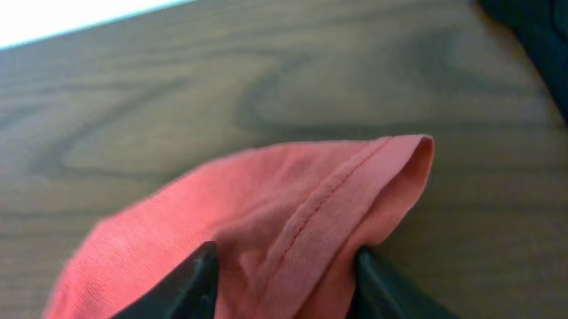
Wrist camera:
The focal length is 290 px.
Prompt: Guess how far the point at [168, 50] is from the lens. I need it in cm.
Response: Roughly 18.9 cm

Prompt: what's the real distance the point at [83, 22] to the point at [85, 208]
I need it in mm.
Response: Roughly 144 mm

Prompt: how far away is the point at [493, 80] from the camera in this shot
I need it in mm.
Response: Roughly 132 mm

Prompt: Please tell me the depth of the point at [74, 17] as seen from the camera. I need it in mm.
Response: Roughly 209 mm

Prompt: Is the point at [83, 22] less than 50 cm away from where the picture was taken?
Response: Yes

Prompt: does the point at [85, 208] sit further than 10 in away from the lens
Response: No

